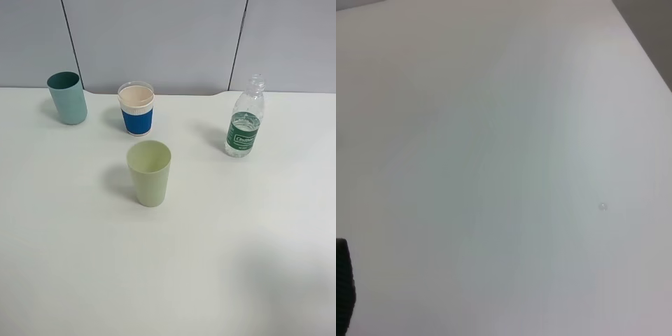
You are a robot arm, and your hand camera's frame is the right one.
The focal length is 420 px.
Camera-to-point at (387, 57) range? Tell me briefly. Somewhere near 22 inches.
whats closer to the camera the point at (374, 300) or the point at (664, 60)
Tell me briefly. Should be the point at (374, 300).
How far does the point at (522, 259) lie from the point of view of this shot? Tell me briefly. It's about 15 inches away.
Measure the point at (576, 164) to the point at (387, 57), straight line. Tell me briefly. That's roughly 12 inches.
